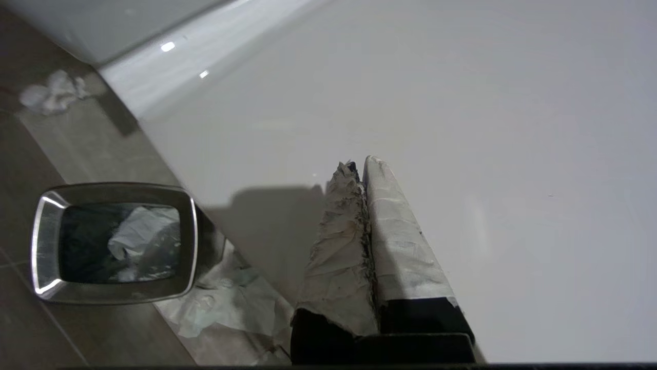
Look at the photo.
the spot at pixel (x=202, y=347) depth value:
30.4 inches
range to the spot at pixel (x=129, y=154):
31.9 inches
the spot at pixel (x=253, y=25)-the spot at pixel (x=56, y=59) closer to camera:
The spot at pixel (x=253, y=25)
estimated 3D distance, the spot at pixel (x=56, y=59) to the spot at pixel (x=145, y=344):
23.8 inches
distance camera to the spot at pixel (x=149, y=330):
26.8 inches
